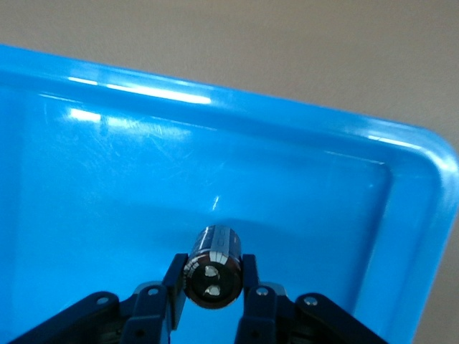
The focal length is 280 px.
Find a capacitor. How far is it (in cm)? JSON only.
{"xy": [212, 274], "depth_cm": 13.4}
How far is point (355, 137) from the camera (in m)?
0.155
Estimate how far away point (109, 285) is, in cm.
20.7
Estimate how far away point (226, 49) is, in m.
0.177
